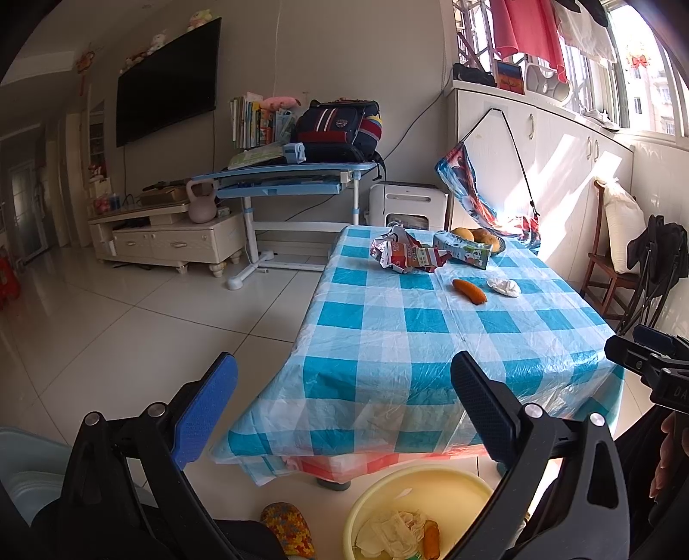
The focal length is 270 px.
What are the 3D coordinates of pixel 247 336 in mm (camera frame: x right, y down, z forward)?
(-376, 222, 984)

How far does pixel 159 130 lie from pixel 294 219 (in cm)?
137.7

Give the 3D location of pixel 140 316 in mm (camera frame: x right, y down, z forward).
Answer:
(-1024, 185, 1049)

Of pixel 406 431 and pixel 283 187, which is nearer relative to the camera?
pixel 406 431

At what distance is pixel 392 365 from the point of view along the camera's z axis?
0.263 metres

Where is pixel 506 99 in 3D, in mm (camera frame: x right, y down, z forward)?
(737, -815, 818)

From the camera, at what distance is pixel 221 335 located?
97.3cm

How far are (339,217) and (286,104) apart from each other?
721mm

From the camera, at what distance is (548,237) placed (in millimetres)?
1059

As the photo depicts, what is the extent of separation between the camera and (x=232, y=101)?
109.2cm

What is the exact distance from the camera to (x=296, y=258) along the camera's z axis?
1.593m

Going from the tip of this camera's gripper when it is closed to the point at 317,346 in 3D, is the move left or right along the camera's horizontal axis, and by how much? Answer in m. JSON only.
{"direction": "left", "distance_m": 0.029}

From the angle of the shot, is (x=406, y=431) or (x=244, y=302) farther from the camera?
(x=244, y=302)

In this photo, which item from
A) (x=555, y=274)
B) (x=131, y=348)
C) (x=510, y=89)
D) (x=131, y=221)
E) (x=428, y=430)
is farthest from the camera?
(x=131, y=221)

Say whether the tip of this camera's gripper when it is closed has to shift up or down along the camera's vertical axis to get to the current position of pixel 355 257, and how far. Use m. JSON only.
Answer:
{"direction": "up", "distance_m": 0.078}

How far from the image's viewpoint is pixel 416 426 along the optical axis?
27.8 cm

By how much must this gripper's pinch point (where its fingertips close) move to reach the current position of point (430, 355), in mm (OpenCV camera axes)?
(97, 48, 143)

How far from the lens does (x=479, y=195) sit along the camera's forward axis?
3.420 feet

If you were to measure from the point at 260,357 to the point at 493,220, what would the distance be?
1.123m

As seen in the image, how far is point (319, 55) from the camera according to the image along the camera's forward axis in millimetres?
1076

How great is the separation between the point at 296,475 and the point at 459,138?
1.339 meters

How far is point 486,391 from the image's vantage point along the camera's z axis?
7.7 centimetres

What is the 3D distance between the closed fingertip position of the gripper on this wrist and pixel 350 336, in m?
0.183

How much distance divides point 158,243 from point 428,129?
1.727 meters

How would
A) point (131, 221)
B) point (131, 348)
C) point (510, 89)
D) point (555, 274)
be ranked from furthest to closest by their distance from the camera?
point (131, 221) → point (510, 89) → point (131, 348) → point (555, 274)

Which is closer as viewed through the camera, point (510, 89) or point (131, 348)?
point (131, 348)

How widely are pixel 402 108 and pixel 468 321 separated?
49.77 inches
